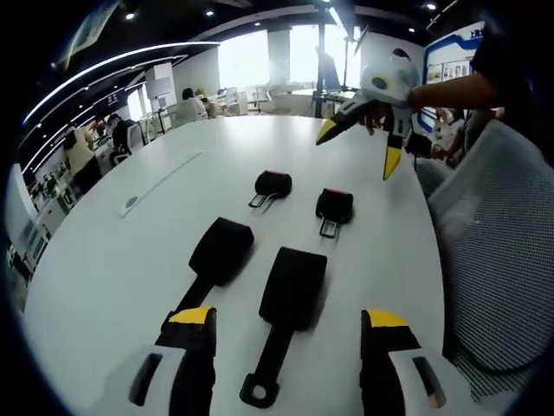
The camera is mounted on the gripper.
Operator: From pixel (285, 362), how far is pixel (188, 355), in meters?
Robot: 0.110
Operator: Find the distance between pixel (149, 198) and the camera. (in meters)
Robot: 0.310
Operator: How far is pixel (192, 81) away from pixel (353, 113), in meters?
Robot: 5.166
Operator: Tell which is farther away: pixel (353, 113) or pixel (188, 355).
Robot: pixel (353, 113)
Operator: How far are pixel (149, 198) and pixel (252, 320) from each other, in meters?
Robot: 0.332
